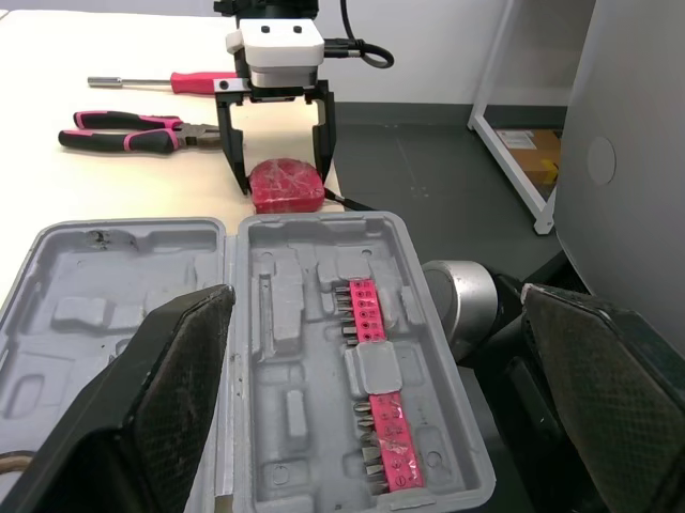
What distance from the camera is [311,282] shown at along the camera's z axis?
27.8 cm

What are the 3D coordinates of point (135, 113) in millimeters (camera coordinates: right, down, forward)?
(-196, -136, 394)

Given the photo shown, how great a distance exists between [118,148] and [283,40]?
204 millimetres

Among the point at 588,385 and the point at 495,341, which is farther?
the point at 495,341

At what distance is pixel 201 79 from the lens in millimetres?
445

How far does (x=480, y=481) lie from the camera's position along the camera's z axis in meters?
0.19

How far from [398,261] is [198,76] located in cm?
31.6

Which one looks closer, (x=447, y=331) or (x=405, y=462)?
(x=405, y=462)

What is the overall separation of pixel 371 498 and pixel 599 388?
154 millimetres

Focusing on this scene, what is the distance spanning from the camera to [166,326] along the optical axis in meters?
0.07

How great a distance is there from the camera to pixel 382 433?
20.8 centimetres

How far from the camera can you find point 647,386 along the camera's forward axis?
0.204 ft

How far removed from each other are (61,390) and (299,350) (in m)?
0.12

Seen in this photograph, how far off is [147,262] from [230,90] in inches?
5.28

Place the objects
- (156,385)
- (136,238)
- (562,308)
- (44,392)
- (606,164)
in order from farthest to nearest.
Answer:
(136,238), (44,392), (606,164), (562,308), (156,385)

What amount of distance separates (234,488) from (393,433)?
78 millimetres

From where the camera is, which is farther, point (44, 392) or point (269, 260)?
point (269, 260)

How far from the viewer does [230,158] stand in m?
0.33

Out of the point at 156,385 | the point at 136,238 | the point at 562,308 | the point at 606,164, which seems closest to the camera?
the point at 156,385

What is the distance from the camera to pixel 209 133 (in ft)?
1.26

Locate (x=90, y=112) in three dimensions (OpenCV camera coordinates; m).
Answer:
(-0.234, -0.134, 0.385)

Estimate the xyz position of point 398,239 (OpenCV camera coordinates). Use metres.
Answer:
(0.038, -0.012, 0.297)

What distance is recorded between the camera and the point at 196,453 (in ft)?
0.24
